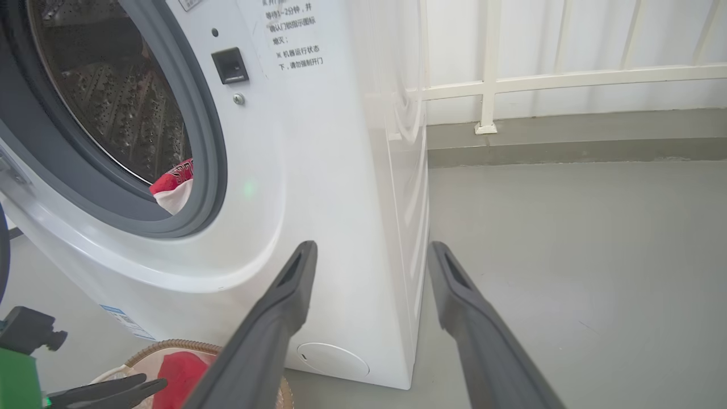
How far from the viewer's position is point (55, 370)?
601 mm

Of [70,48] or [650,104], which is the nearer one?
[70,48]

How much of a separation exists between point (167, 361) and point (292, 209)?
29.4 centimetres

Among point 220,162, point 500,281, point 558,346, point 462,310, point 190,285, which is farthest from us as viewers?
point 500,281

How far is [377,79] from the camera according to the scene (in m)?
0.201

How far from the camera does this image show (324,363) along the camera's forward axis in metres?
0.425

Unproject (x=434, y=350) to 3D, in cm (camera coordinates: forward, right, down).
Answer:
(49.1, 12.8, 21.8)

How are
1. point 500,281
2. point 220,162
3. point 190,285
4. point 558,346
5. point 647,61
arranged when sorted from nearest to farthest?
point 220,162 → point 190,285 → point 558,346 → point 500,281 → point 647,61

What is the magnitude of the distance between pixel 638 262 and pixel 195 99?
805mm

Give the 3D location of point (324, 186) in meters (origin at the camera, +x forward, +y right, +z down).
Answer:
(0.221, -0.030, -0.033)

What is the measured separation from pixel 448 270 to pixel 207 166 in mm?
255

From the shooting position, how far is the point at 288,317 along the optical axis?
7.7 centimetres

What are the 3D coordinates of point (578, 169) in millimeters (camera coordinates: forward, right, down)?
(867, 692, -187)

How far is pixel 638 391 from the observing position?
0.381 metres

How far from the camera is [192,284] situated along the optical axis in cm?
38.9

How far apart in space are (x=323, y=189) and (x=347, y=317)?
0.570 feet

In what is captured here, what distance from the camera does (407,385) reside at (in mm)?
415

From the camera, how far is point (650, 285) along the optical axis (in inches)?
20.01

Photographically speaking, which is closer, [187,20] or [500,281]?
[187,20]

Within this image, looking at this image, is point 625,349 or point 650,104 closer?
point 625,349

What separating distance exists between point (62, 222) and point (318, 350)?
42.8 centimetres

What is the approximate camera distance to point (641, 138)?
80.9 cm

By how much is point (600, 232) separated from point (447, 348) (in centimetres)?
48.9
